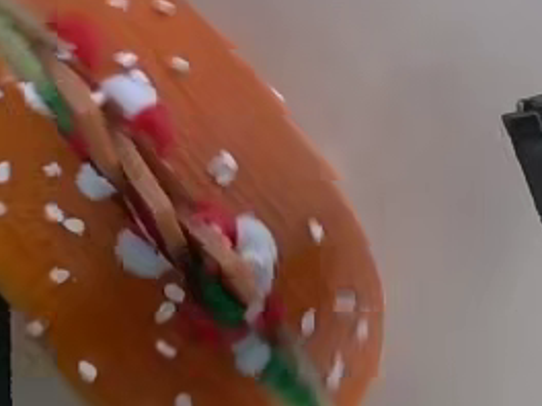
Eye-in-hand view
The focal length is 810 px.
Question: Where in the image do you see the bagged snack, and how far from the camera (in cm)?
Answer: Not in the image.

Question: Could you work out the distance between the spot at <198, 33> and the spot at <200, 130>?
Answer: 1.7 cm.

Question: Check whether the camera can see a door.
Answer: No.

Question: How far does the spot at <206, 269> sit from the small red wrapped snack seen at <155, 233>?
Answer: Not in this picture.

